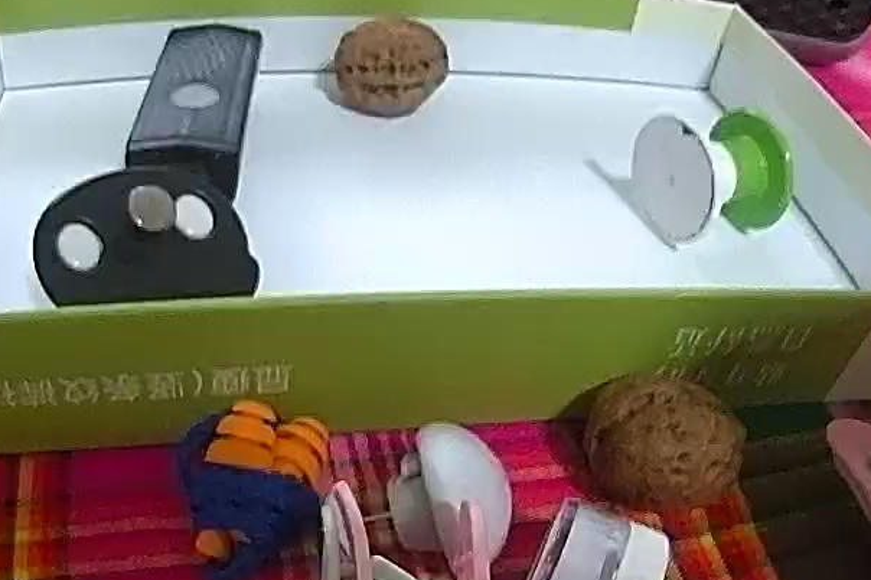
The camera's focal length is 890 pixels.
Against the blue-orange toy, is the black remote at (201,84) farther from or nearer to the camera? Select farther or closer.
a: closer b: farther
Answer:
b
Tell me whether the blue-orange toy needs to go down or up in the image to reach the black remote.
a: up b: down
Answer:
a
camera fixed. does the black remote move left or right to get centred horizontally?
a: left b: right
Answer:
b
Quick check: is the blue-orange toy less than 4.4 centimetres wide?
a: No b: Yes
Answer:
b
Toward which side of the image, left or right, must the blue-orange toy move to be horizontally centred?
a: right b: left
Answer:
a
